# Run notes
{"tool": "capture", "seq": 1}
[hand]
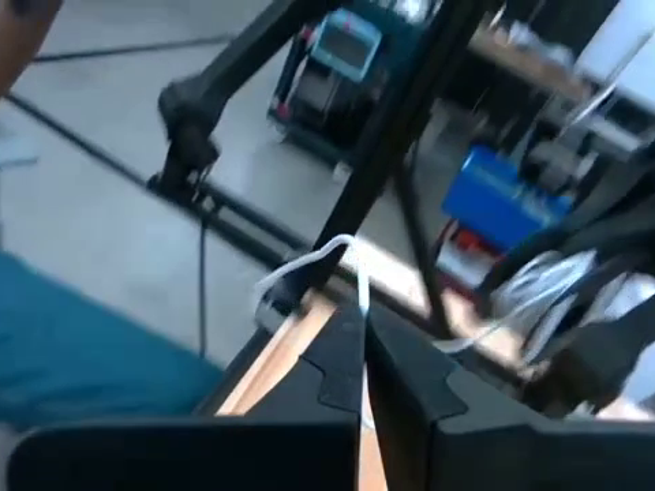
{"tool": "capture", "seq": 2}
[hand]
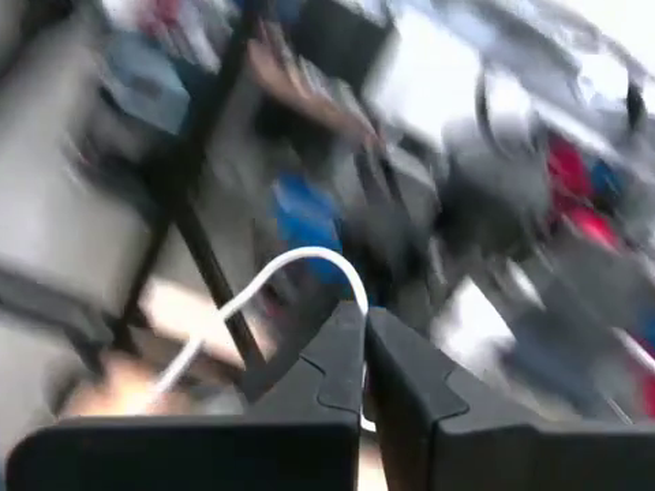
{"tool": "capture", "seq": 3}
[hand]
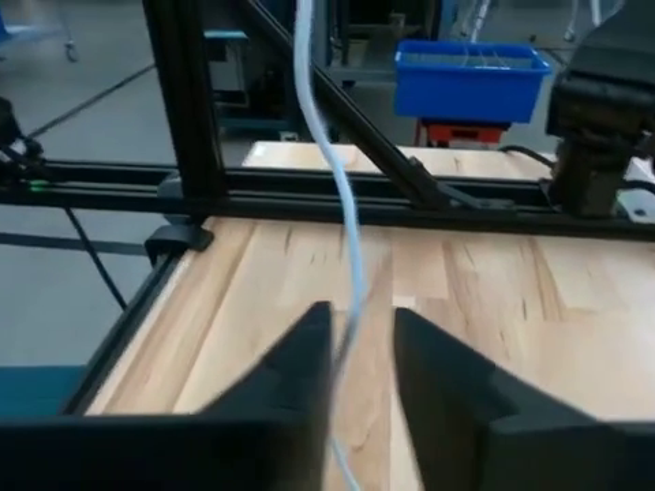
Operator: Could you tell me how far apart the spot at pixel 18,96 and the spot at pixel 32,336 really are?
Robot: approximately 246.7 cm
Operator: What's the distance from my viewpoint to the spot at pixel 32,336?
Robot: approximately 129.6 cm
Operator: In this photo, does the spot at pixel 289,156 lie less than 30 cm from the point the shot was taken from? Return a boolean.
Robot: false
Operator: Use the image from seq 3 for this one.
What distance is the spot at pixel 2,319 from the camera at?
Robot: approximately 135.3 cm
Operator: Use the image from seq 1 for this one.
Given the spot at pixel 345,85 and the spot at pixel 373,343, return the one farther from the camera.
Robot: the spot at pixel 345,85
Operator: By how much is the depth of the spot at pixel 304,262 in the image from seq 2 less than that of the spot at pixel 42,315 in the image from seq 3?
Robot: 106.9 cm
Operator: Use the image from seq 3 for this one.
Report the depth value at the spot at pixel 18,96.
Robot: approximately 298.8 cm
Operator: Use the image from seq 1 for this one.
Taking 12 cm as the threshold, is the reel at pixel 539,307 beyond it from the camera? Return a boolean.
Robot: true
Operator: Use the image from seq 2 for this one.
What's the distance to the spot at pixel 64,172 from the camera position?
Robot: approximately 238.7 cm
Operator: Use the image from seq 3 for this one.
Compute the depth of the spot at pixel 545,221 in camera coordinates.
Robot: approximately 40.2 cm
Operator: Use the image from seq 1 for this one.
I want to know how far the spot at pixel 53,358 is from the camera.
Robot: approximately 51.4 cm
